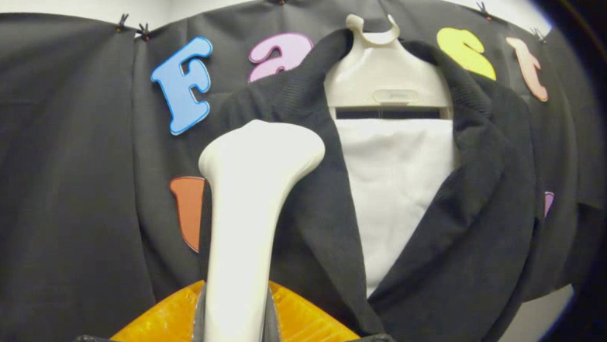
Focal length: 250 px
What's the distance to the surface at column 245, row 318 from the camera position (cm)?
9.3
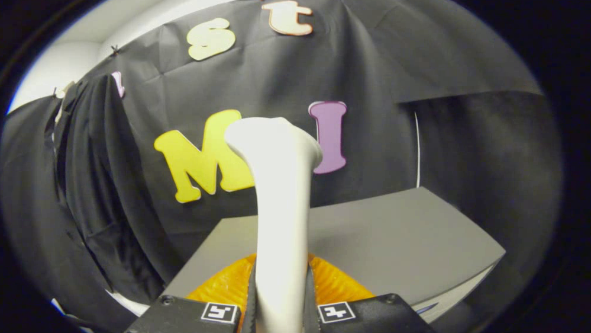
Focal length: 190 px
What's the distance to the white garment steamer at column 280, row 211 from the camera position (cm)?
12.2
